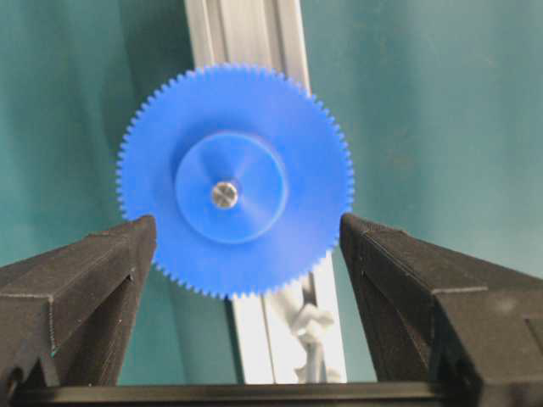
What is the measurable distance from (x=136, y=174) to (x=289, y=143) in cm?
8.3

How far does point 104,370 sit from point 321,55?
0.239 m

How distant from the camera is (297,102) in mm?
275

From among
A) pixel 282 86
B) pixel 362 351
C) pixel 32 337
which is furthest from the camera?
pixel 362 351

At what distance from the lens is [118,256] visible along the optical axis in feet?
0.436

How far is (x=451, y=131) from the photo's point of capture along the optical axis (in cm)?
31.8

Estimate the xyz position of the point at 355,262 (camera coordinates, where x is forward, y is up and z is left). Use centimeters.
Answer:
(14.6, -1.7, -2.5)

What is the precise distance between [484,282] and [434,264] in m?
0.013

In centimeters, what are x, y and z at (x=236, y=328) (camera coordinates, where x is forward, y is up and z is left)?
(33.6, -8.0, 1.6)

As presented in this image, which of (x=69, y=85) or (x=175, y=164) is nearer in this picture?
(x=175, y=164)

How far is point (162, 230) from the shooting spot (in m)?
0.290

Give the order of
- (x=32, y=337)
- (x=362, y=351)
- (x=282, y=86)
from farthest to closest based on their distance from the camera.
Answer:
(x=362, y=351)
(x=282, y=86)
(x=32, y=337)

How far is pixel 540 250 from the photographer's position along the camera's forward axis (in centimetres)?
32.6

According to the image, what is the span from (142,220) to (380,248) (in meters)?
0.070

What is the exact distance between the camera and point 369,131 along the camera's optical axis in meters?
0.323

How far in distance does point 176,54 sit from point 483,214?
0.685ft

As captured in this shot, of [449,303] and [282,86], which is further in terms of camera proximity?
[282,86]

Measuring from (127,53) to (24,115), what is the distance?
0.078 m

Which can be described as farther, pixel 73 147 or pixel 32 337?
pixel 73 147

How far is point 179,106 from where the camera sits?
0.280m

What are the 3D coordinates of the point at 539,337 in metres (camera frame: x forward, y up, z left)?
(0.087, -0.022, -0.045)

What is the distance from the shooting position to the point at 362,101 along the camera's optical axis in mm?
320

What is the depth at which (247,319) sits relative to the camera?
0.330m
